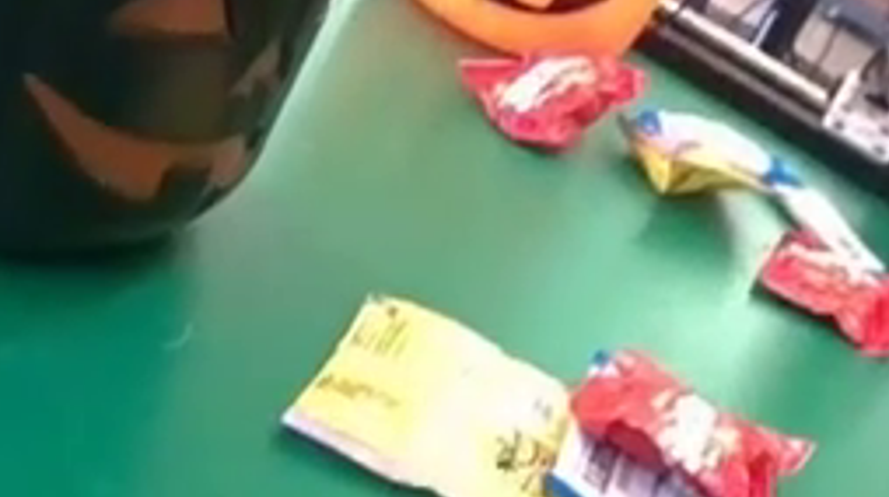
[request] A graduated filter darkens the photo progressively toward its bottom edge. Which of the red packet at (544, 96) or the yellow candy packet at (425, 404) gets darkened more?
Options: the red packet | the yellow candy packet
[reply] the yellow candy packet
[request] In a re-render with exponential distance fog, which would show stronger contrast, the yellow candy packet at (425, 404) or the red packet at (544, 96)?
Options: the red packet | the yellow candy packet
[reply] the yellow candy packet
